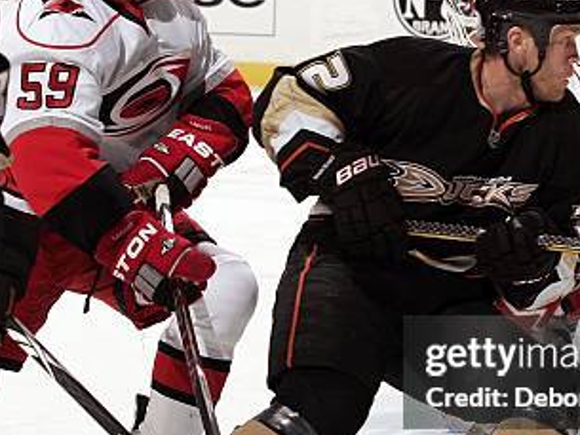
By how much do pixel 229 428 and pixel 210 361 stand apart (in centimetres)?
113

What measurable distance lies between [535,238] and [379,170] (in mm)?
244

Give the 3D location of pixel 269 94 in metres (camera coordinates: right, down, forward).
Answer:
(-0.03, -0.19, 6.28)

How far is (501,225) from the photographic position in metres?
5.97

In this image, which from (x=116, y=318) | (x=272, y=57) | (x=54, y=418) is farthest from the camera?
(x=272, y=57)

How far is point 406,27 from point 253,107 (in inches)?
403

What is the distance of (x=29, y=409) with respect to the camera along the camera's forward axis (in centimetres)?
758

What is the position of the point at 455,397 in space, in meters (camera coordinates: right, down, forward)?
(0.24, 0.27, 6.13)

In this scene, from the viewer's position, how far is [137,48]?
20.8ft

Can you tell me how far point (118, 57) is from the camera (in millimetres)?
6291

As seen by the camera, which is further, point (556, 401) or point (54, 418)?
point (54, 418)

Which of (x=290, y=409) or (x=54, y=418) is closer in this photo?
(x=290, y=409)

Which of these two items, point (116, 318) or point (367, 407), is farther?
point (116, 318)

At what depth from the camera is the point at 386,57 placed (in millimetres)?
6216

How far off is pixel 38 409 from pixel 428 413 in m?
0.71

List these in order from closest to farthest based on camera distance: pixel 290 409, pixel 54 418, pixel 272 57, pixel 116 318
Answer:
pixel 290 409 < pixel 54 418 < pixel 116 318 < pixel 272 57

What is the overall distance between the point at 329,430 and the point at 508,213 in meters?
0.56

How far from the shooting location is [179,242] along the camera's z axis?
586cm

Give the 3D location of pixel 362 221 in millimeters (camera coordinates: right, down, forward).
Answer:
(103, 5, 5933)

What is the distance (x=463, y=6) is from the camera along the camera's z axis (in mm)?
6607

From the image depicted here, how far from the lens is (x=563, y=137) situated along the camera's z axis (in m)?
6.14

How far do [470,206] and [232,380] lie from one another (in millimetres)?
1853

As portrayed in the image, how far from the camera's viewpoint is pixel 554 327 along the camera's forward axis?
6338 mm
